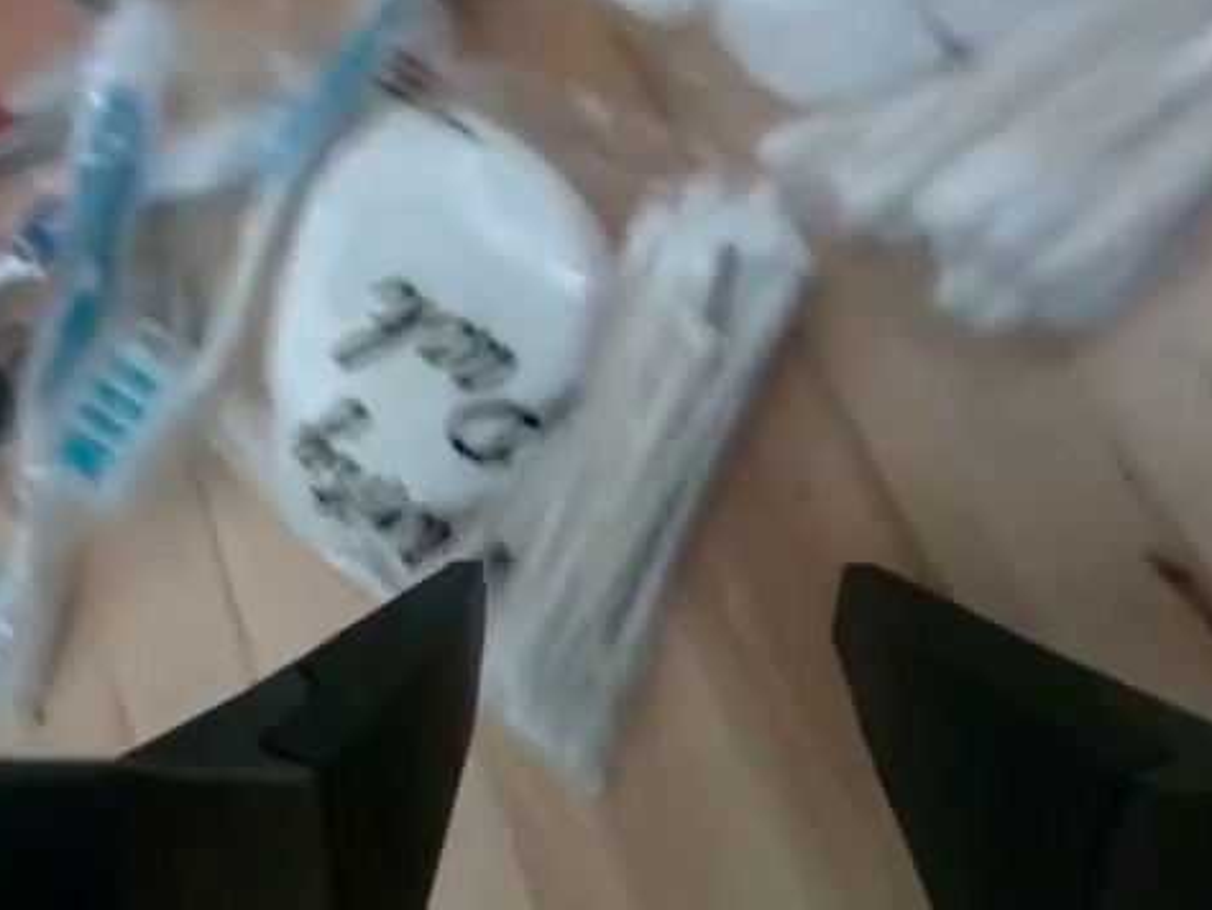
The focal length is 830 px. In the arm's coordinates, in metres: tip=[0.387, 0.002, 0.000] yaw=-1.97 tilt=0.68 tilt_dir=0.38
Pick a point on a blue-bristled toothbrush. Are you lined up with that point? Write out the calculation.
Blue-bristled toothbrush: at (93, 295)
Going straight down, the gripper lands at: (685, 590)
Gap right in the image: about -0.128 m
Gap up in the image: about 0.057 m
Image right, in the arm's axes = (cos(yaw), sin(yaw)) = (cos(-1.97), sin(-1.97)) = (-0.389, -0.921)
Image up, in the arm's axes = (-sin(yaw), cos(yaw)) = (0.921, -0.389)
Move = gap right * image right + gap up * image up = -0.128 * (-0.389, -0.921) + 0.057 * (0.921, -0.389) = (0.102, 0.096) m
Goal = tip + move = (0.387, 0.002) + (0.102, 0.096) = (0.489, 0.098) m
Length of the move = sqrt(0.102^2 + 0.096^2) = 0.140 m
Lined up (within 0.02 m)? 0.140 >= 0.02, so no
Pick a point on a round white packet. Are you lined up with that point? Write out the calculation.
Round white packet: at (438, 348)
Going straight down, the gripper lands at: (685, 590)
Gap right in the image: about -0.033 m
Gap up in the image: about 0.034 m
Image right, in the arm's axes = (cos(yaw), sin(yaw)) = (cos(-1.97), sin(-1.97)) = (-0.389, -0.921)
Image up, in the arm's axes = (-sin(yaw), cos(yaw)) = (0.921, -0.389)
Move = gap right * image right + gap up * image up = -0.033 * (-0.389, -0.921) + 0.034 * (0.921, -0.389) = (0.044, 0.017) m
Goal = tip + move = (0.387, 0.002) + (0.044, 0.017) = (0.431, 0.019) m
Length of the move = sqrt(0.044^2 + 0.017^2) = 0.047 m
Lined up (within 0.02 m)? 0.047 >= 0.02, so no
